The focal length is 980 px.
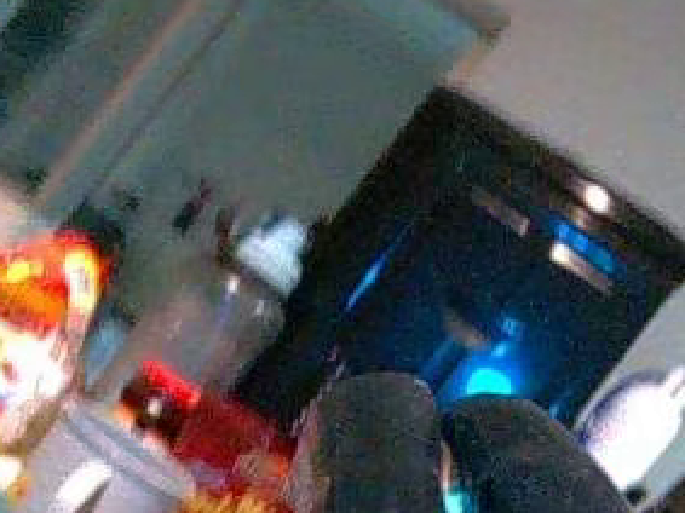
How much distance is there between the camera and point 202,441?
1.963 ft

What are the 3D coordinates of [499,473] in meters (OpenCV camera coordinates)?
(0.013, 0.017, 0.077)

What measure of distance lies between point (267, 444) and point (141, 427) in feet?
0.333

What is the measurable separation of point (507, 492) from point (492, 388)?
732 millimetres

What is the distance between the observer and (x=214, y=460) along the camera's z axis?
591mm

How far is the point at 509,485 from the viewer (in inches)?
2.95

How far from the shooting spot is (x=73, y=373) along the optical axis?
0.647 metres

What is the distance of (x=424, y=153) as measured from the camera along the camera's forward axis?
85.1cm

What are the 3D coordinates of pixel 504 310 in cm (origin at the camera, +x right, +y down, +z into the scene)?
(13.3, 4.6, 80.7)

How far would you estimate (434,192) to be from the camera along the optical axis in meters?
0.838

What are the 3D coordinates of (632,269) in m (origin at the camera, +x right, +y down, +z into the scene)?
(0.240, 0.012, 0.807)

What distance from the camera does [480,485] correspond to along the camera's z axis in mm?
78

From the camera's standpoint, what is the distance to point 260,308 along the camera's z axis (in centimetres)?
73.9

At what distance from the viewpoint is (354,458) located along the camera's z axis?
0.077 metres
